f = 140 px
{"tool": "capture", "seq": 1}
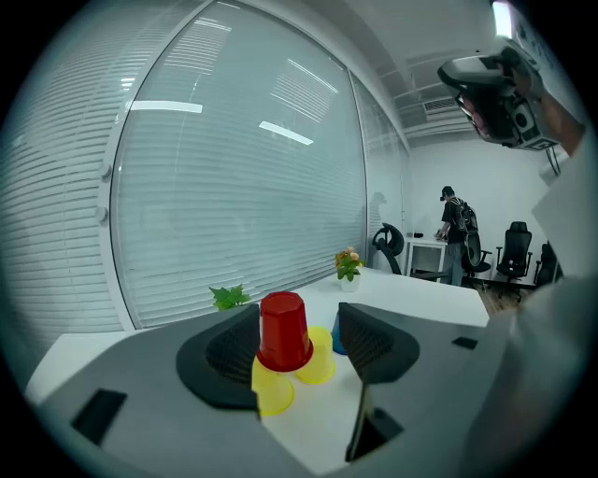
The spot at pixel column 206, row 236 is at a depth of 31 cm.
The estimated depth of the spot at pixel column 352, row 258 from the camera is 43 cm.
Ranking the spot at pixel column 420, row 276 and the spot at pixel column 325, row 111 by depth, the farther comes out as the spot at pixel column 420, row 276.
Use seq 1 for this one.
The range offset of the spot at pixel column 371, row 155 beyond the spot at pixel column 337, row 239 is 18 cm.
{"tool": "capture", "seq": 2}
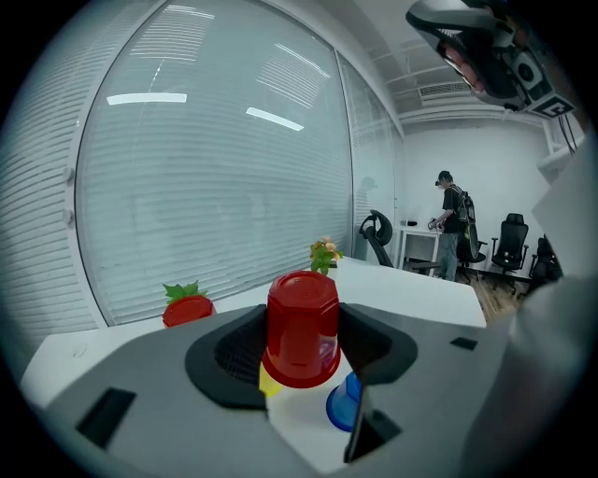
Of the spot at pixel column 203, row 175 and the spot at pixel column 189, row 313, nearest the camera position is the spot at pixel column 189, row 313.
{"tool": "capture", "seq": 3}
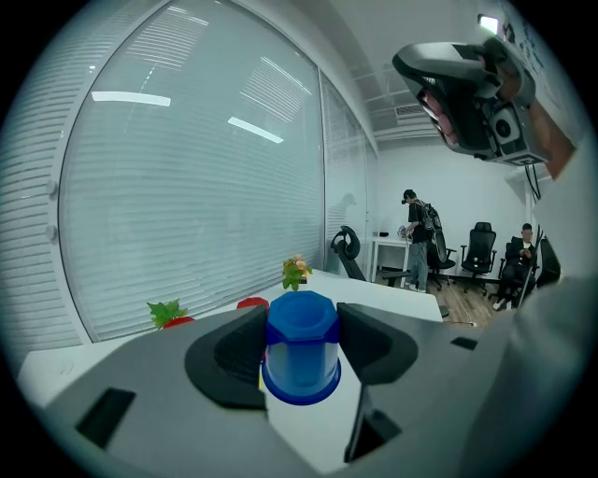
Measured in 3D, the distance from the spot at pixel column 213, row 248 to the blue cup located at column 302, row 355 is 41 cm.
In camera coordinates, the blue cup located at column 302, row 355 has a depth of 6 cm.
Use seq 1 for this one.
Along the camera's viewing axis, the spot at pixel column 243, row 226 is 37 cm out.
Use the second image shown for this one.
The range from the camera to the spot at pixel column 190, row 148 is 26 cm.
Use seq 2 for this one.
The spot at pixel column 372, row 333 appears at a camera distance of 6 cm.
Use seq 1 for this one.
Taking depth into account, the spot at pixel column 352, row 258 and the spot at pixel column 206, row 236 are 42 cm apart.
